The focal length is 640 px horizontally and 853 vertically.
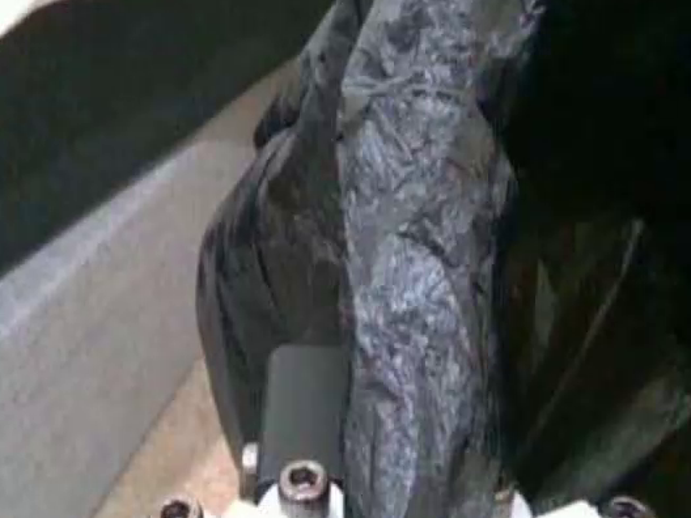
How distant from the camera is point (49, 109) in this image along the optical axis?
1.239ft

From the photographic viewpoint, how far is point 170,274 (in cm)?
53.1

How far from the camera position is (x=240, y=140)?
60.1cm

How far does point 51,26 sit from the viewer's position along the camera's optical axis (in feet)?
1.180

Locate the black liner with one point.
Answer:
(416, 302)

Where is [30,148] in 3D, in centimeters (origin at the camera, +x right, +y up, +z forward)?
(-18.8, 4.9, 37.5)

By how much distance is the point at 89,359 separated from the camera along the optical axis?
0.452 metres

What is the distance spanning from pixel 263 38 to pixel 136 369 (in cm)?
23.9

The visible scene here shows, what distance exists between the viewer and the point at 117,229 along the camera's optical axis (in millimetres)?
455

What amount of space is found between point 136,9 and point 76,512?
0.278 m

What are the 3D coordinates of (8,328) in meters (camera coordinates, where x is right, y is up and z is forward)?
(-0.207, -0.032, 0.378)

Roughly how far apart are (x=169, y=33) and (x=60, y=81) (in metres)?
0.094

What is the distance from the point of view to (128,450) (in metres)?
0.518

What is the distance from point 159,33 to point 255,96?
163 millimetres

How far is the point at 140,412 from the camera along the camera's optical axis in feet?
1.719
